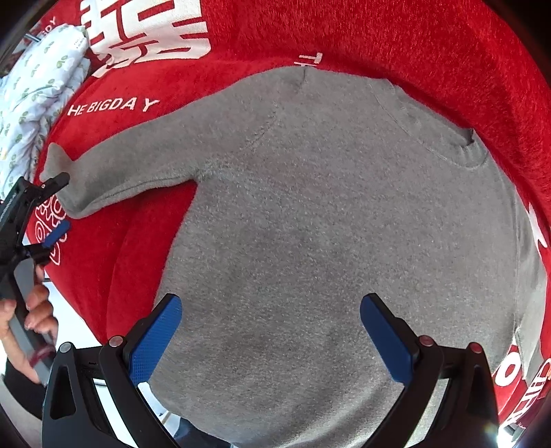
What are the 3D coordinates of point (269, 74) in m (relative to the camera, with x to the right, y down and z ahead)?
(-0.001, -0.198, 0.213)

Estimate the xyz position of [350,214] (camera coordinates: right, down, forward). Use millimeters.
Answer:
(70, -17, 176)

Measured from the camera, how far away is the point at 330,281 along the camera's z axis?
0.165m

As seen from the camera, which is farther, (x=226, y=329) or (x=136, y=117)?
(x=136, y=117)

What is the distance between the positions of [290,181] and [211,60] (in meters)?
0.277

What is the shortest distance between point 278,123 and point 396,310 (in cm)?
20.9

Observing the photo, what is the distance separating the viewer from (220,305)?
0.167 metres

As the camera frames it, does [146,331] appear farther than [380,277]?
No

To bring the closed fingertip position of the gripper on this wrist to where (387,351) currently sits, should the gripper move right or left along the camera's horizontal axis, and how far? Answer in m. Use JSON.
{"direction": "right", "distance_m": 0.050}

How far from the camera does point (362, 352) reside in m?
0.151

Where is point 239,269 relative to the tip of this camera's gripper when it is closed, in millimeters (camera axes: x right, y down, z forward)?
(-26, -9, 41)

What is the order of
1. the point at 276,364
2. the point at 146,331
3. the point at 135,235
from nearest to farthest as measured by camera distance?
the point at 146,331 < the point at 276,364 < the point at 135,235

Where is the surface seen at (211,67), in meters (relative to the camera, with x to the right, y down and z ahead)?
(-0.090, -0.262, 0.252)

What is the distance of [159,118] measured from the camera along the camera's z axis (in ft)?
0.724

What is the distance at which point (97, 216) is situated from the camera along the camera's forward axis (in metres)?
0.243

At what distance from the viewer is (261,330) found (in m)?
0.161

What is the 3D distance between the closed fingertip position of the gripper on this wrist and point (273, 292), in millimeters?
37

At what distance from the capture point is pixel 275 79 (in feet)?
0.688

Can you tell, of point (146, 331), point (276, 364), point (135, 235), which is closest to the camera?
point (146, 331)

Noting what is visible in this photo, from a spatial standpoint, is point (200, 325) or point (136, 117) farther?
point (136, 117)

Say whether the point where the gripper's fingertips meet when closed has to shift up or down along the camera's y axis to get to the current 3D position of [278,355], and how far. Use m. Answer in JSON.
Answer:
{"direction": "down", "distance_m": 0.062}

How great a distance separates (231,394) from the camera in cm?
15.6

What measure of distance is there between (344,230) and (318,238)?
0.079 feet

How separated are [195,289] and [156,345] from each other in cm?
9.6

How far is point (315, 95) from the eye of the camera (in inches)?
7.95

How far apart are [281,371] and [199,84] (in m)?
0.367

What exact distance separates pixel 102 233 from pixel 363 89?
1.301 feet
